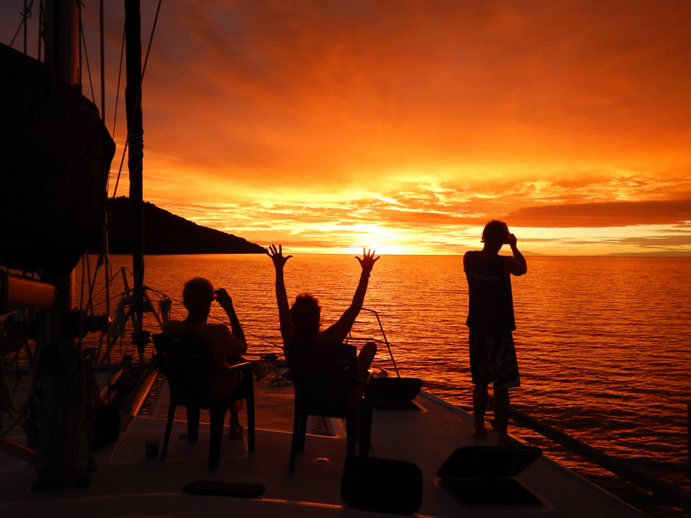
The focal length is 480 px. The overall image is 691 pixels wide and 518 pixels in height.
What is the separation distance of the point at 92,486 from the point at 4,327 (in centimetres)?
131

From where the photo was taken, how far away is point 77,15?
3.13 m

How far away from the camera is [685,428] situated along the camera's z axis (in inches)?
519

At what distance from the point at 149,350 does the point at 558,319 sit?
31337mm

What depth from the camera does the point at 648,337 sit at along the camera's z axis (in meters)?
30.9

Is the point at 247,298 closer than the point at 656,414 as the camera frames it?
No

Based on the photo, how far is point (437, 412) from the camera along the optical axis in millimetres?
5668

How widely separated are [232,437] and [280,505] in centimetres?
160

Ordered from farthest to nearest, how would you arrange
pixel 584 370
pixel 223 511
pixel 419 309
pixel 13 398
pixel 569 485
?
pixel 419 309 > pixel 584 370 > pixel 13 398 > pixel 569 485 > pixel 223 511

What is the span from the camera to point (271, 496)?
3272 millimetres

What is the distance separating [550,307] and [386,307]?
15723mm

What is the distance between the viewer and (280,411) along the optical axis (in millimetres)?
6334

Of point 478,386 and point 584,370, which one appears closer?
point 478,386

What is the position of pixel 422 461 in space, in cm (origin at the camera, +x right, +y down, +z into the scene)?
(66, 174, 411)

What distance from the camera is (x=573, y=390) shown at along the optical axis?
55.9 feet

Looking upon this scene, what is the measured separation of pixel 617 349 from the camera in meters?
25.9

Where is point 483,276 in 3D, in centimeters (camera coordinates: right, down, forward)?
(127, 16, 443)

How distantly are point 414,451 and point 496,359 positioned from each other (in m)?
1.13

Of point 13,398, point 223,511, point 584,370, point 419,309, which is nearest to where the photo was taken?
point 223,511

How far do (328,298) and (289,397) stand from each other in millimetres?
45228

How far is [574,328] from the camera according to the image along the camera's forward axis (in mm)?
33227

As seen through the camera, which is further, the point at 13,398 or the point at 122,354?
the point at 122,354

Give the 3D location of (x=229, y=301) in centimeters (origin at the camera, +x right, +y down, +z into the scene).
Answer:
(-96, 35, 400)
